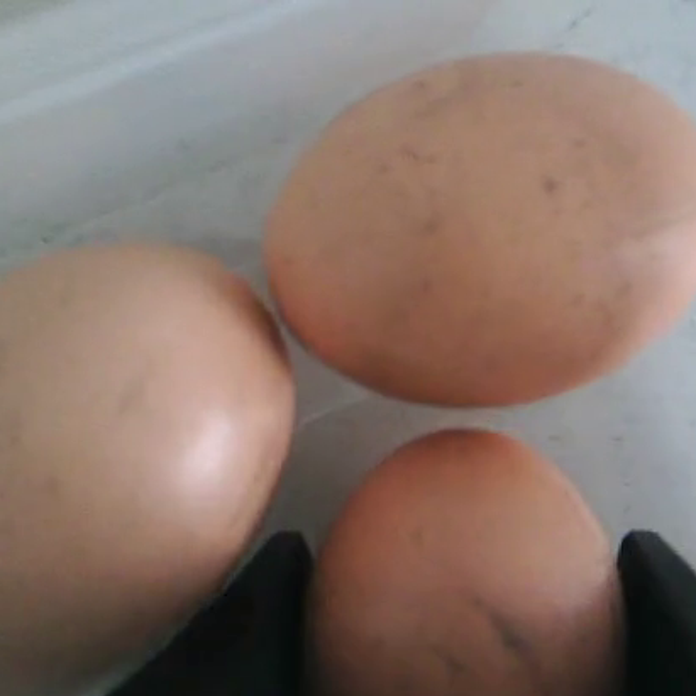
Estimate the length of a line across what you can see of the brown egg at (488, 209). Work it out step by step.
Real size ≈ 3.8 cm
Edges: (440, 65), (549, 393)
Size in pixels = √((549 − 440)² + (393 − 65)²) = 346 px
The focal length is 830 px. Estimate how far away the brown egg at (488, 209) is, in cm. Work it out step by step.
Depth = focal length × real size / size in pixels = 830 × 3.8 / 346 = 9.1 cm
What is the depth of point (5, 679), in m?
0.080
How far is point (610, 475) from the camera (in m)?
0.138
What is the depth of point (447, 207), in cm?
8.4
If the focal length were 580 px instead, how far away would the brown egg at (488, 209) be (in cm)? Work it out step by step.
Depth = focal length × real size / size in pixels = 580 × 3.8 / 346 = 6.4 cm
